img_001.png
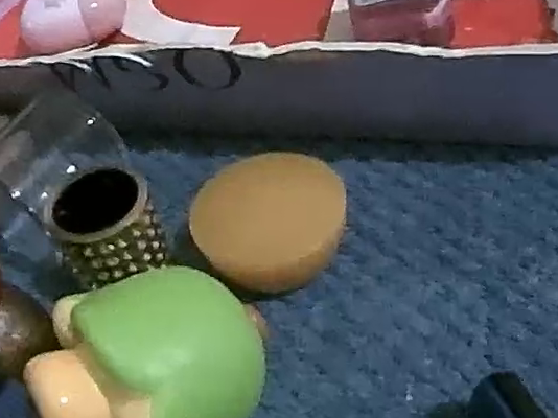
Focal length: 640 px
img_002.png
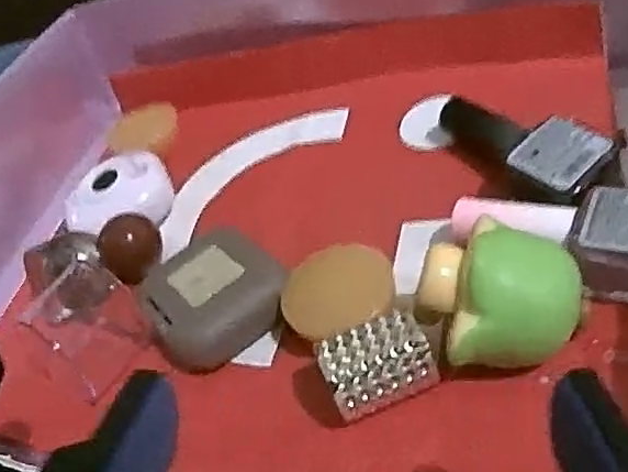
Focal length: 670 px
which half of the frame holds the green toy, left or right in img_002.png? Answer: Right
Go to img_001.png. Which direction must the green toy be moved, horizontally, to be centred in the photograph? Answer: Right
